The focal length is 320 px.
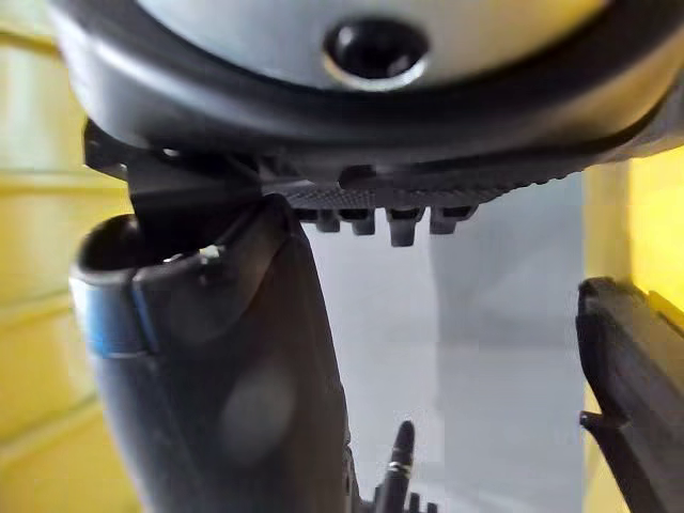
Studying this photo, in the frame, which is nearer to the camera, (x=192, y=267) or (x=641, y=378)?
(x=192, y=267)

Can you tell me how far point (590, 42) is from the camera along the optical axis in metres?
0.05

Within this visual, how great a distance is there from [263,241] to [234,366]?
0.97 inches

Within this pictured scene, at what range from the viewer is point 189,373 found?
0.06 meters

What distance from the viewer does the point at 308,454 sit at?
7.4 cm

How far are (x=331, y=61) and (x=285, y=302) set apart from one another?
0.151 feet

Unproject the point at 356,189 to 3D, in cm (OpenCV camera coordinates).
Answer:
(0.2, -1.6, 7.2)

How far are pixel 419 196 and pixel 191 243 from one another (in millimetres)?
51

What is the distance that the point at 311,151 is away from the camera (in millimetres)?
60

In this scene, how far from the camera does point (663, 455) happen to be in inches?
3.37

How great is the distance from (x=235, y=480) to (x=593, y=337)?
0.303 ft

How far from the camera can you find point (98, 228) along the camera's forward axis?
0.06 m

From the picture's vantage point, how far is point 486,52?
49 millimetres

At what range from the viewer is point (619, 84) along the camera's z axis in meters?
0.05

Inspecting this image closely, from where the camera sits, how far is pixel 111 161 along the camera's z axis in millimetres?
66

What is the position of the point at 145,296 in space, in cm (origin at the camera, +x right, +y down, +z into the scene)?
(-3.1, 0.5, 4.9)

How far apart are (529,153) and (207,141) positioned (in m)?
0.06

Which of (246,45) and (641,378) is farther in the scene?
(641,378)

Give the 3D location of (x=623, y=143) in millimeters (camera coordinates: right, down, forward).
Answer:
(53, -23, 62)

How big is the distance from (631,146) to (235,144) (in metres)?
0.08

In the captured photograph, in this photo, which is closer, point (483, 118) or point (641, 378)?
point (483, 118)
